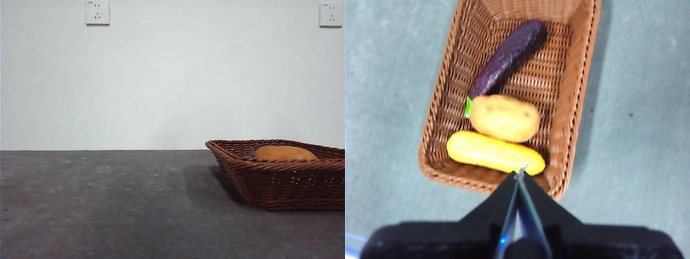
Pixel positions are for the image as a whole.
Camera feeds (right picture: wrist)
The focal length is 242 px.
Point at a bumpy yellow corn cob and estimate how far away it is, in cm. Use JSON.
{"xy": [495, 153], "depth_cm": 30.6}
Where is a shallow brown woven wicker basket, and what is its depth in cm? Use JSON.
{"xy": [512, 91], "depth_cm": 36.2}
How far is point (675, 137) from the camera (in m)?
0.330
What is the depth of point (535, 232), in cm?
8.2
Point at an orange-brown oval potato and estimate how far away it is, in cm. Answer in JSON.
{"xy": [505, 117], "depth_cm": 29.4}
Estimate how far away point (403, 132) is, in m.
0.385
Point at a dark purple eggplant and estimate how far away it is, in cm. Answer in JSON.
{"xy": [509, 55], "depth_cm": 33.1}
